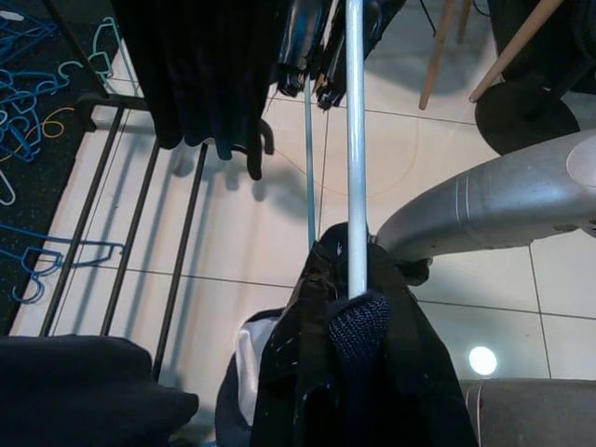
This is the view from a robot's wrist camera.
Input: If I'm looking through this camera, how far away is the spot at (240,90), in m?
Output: Around 0.629m
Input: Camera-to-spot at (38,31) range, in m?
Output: Around 1.029m
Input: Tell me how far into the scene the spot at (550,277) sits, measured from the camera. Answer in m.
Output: Around 0.961m
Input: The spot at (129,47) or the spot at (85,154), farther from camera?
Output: The spot at (85,154)
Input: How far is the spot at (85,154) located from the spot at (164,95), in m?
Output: Around 0.411m
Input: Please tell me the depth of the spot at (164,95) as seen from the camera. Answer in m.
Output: Around 0.640m
